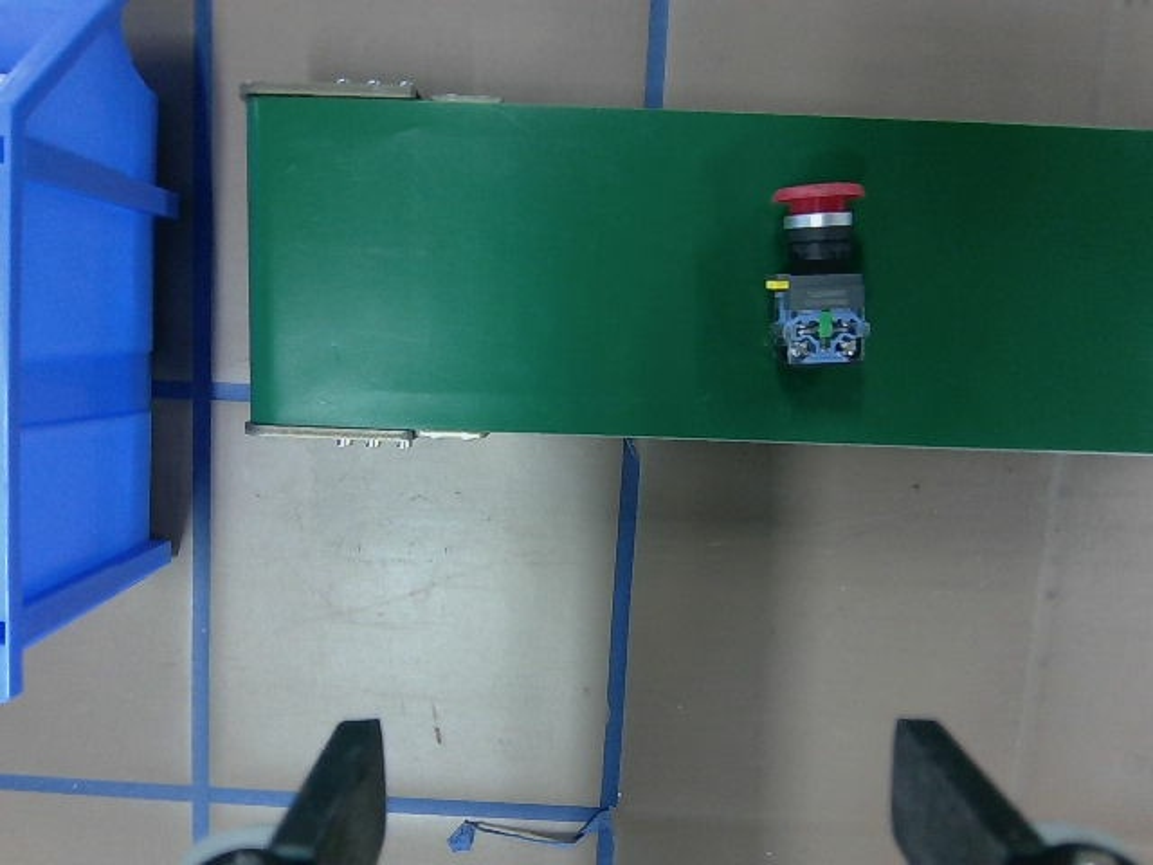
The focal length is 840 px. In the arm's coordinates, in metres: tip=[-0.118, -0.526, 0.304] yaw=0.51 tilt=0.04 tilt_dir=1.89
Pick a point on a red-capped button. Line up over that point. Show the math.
Red-capped button: at (815, 197)
Going straight down, the gripper lands at: (603, 500)
Error right in the image ~ 0.096 m
Error up in the image ~ 0.147 m
Image right, in the arm's axes = (cos(yaw), sin(yaw)) = (cos(0.51), sin(0.51)) = (0.873, 0.488)
Image up, in the arm's axes = (-sin(yaw), cos(yaw)) = (-0.488, 0.873)
Move = error right * image right + error up * image up = 0.096 * (0.873, 0.488) + 0.147 * (-0.488, 0.873) = (0.012, 0.175) m
Goal = tip + move = (-0.118, -0.526) + (0.012, 0.175) = (-0.106, -0.351) m
Length of the move = sqrt(0.012**2 + 0.175**2) = 0.175 m
Lined up to begin with (within 0.02 m)? 0.175 >= 0.02, so no
